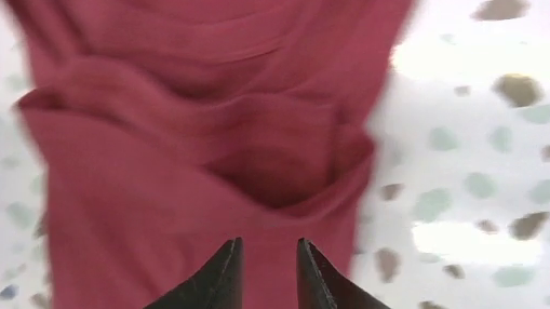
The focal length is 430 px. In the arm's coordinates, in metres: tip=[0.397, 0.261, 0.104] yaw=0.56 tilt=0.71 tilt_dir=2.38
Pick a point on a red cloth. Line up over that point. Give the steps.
Red cloth: at (210, 65)
Spot straight below the gripper: (297, 209)
Gap right in the image ~ -0.049 m
Gap up in the image ~ 0.072 m
Image right, in the arm's axes = (cos(yaw), sin(yaw)) = (cos(0.56), sin(0.56)) = (0.847, 0.531)
Image up, in the arm's axes = (-sin(yaw), cos(yaw)) = (-0.531, 0.847)
Move = gap right * image right + gap up * image up = -0.049 * (0.847, 0.531) + 0.072 * (-0.531, 0.847) = (-0.080, 0.035) m
New position = tip + move = (0.397, 0.261) + (-0.080, 0.035) = (0.317, 0.296) m
Length of the move = sqrt((-0.080)**2 + 0.035**2) = 0.087 m
Lined up already (within 0.02 m)? 0.087 >= 0.02, so no
